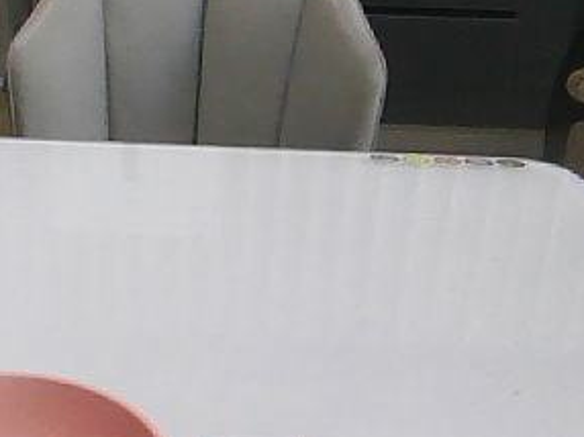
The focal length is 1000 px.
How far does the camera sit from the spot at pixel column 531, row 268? 70.9 cm
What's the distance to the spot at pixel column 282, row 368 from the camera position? 54.4 cm
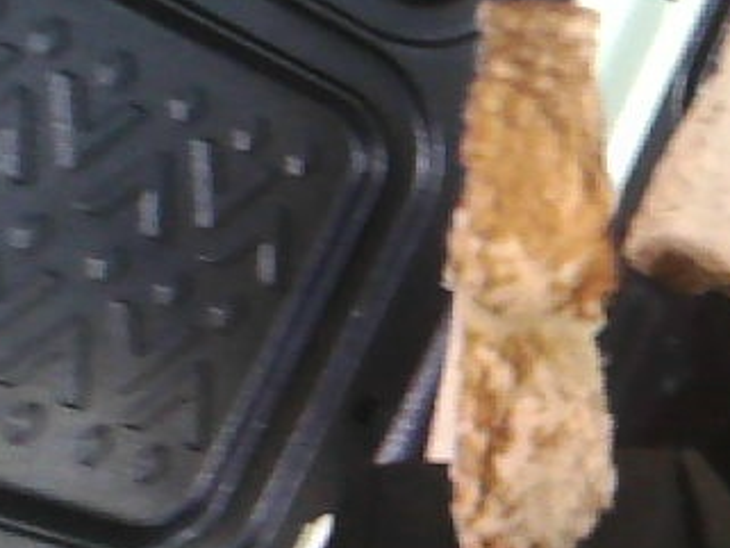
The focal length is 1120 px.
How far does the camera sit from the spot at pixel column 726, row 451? 18.7 cm
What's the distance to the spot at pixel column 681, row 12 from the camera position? 23.7 cm
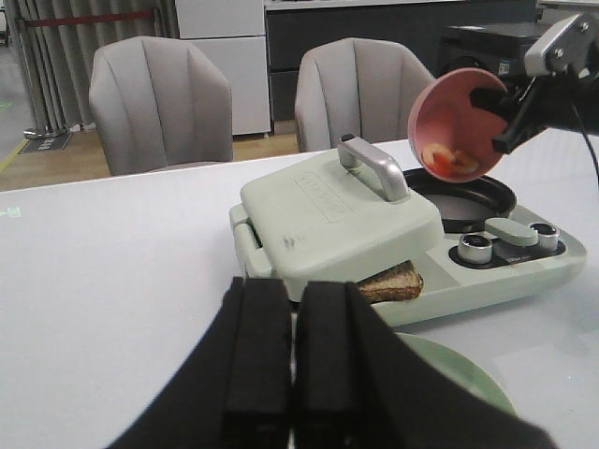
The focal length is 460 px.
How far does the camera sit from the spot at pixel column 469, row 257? 47.9 cm
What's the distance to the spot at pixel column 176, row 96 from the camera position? 171.9 cm
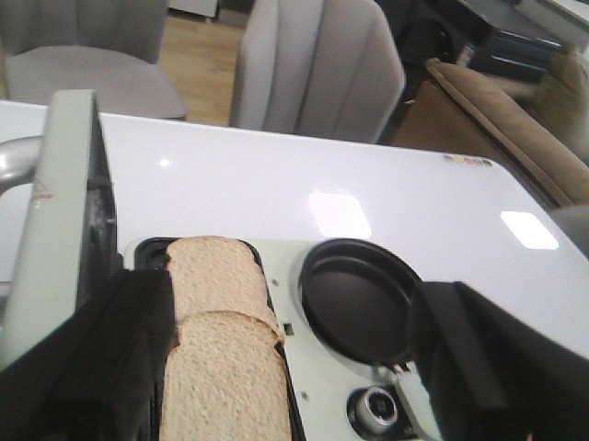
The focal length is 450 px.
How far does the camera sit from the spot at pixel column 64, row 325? 8.3 cm
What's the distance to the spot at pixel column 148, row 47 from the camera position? 150.4 cm
